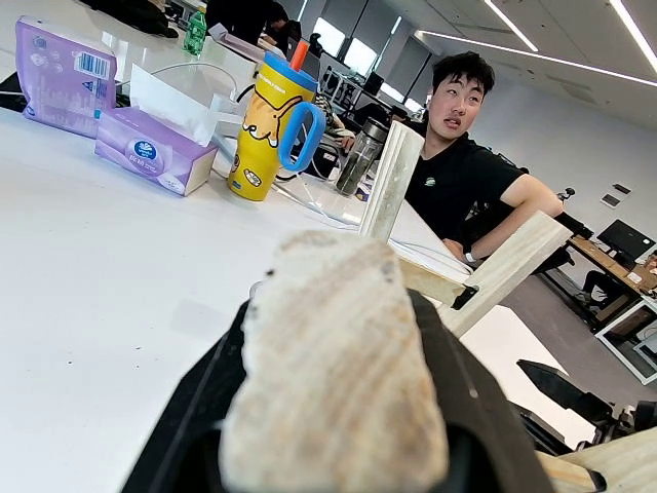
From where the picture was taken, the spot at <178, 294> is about 300 mm away.
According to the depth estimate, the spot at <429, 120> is 993 mm from the camera.
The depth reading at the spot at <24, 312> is 219 mm.
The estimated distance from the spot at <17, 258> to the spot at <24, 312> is 58 mm.
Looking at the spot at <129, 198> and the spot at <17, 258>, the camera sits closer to the spot at <17, 258>.
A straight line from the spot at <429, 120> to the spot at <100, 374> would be 1058 mm long.
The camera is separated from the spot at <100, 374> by 214 mm.
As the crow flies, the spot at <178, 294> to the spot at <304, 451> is 290 mm.
